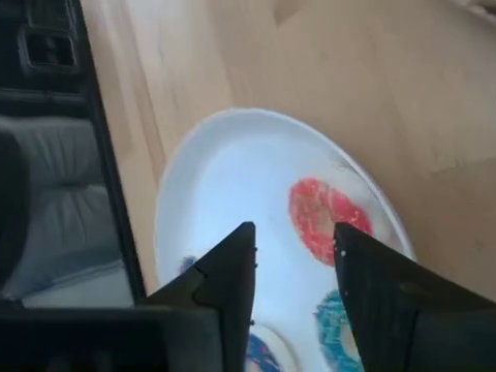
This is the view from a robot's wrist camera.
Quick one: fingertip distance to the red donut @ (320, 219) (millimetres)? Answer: 49 mm
